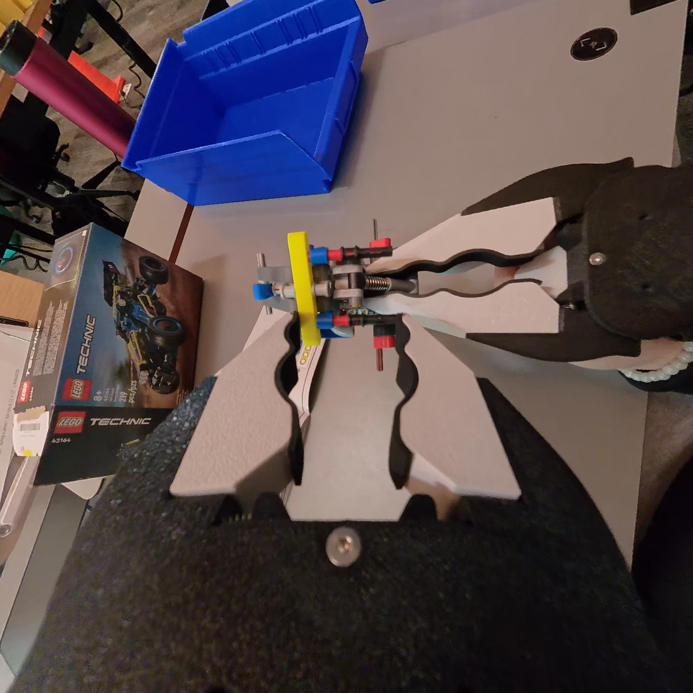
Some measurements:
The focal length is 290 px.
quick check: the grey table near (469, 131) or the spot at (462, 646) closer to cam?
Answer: the spot at (462, 646)
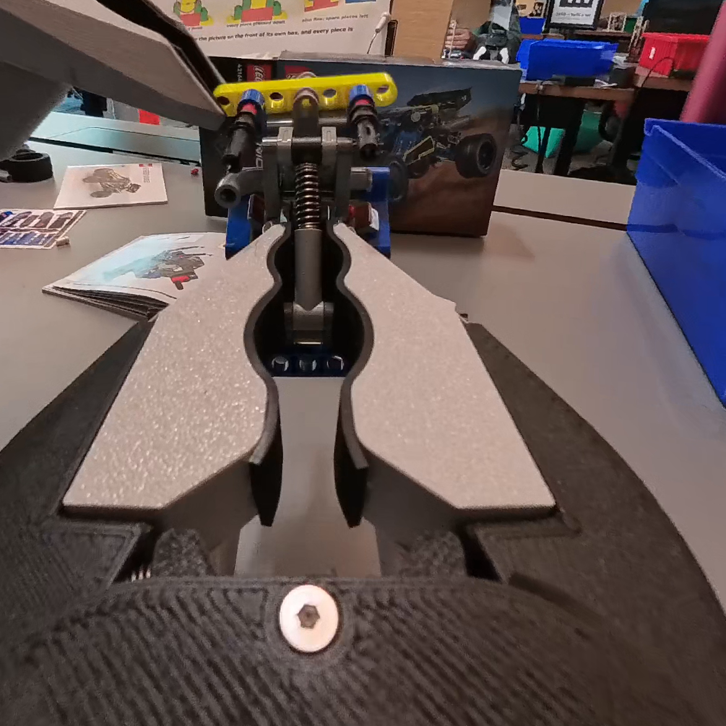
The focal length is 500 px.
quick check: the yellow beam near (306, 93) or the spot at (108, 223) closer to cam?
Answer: the yellow beam near (306, 93)
